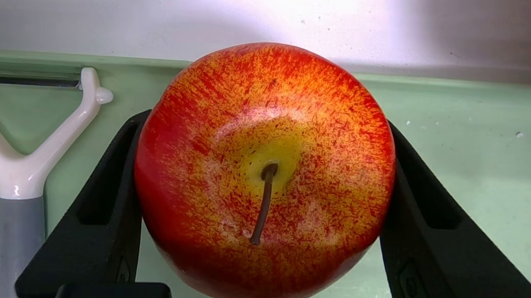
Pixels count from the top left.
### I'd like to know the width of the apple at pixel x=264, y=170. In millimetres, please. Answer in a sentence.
The real width of the apple at pixel x=264, y=170 is roughly 70 millimetres.

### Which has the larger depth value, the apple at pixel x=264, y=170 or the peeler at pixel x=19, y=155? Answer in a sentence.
From the camera's viewpoint, the farther of the apple at pixel x=264, y=170 and the peeler at pixel x=19, y=155 is the peeler.

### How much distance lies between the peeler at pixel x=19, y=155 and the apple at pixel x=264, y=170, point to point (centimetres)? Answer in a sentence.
The Euclidean distance from the peeler at pixel x=19, y=155 to the apple at pixel x=264, y=170 measures 12.5 centimetres.

